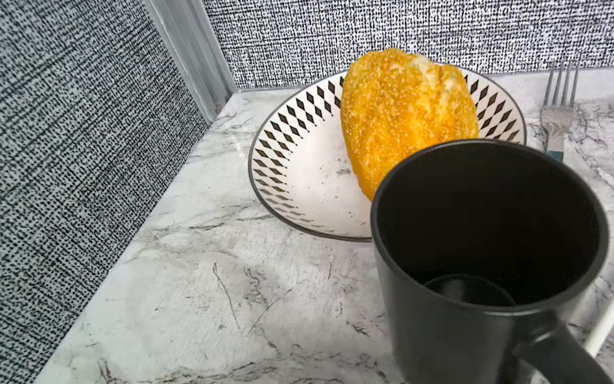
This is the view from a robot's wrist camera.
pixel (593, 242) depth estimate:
10 cm.
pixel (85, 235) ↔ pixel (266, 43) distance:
28 cm.
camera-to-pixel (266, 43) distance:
45 cm.
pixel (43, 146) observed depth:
32 cm.
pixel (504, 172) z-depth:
14 cm.
